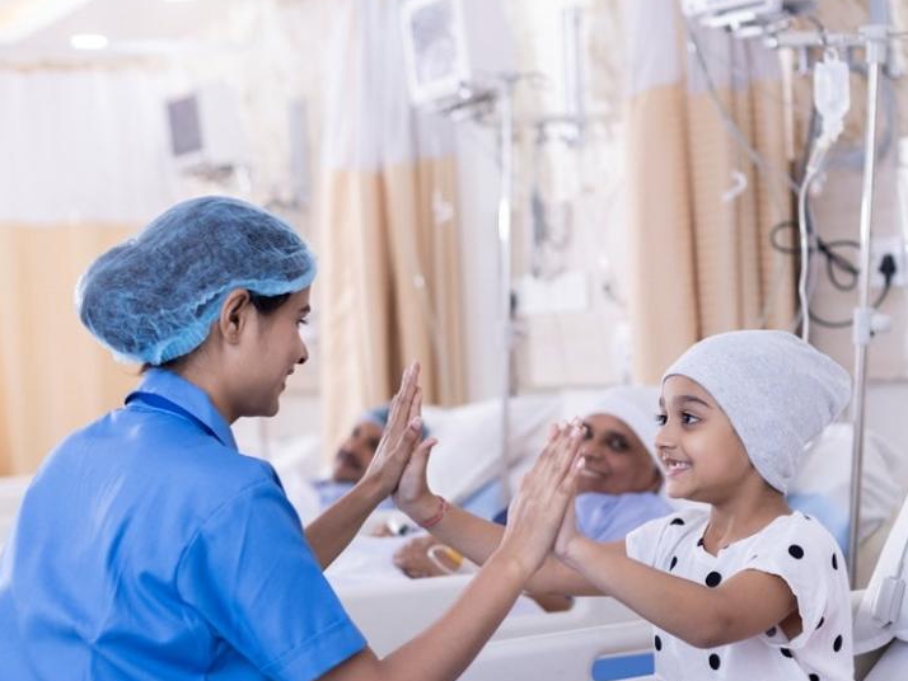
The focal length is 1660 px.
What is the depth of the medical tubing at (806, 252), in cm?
357.8
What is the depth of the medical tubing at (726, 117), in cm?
361.5
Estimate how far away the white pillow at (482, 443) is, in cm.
419.9
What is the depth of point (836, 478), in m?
3.20
